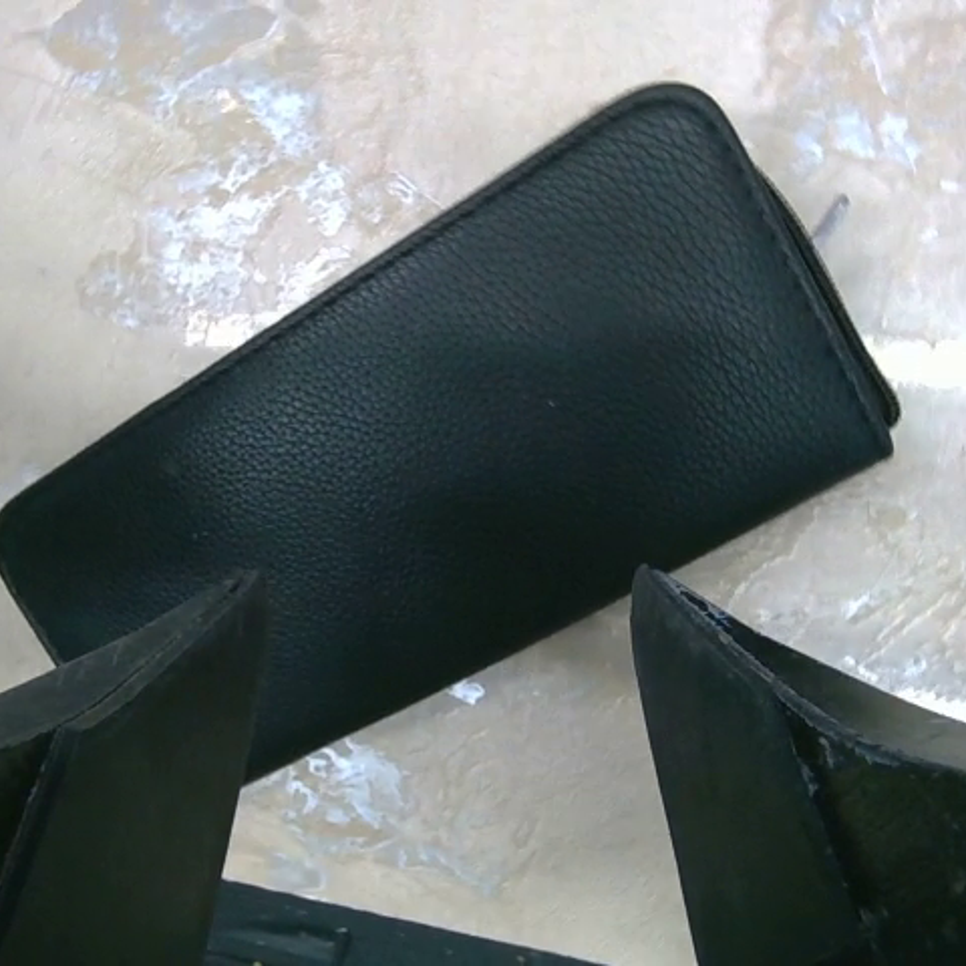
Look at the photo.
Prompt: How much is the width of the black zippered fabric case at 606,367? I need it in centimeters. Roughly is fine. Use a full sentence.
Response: Measured across, the black zippered fabric case at 606,367 comes to 10 centimeters.

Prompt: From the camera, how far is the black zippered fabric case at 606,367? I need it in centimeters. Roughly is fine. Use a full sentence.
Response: The range from the camera to the black zippered fabric case at 606,367 is 18 centimeters.

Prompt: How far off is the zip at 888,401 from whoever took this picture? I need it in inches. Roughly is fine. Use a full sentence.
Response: The camera sees the zip at 888,401 at a depth of 7 inches.

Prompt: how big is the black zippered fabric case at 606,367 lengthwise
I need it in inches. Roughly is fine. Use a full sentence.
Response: The physical length of the black zippered fabric case at 606,367 comes to roughly 9 inches.

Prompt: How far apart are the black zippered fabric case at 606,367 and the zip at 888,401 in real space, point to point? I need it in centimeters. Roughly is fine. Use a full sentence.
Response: The distance separating the black zippered fabric case at 606,367 and the zip at 888,401 is roughly 6 centimeters.

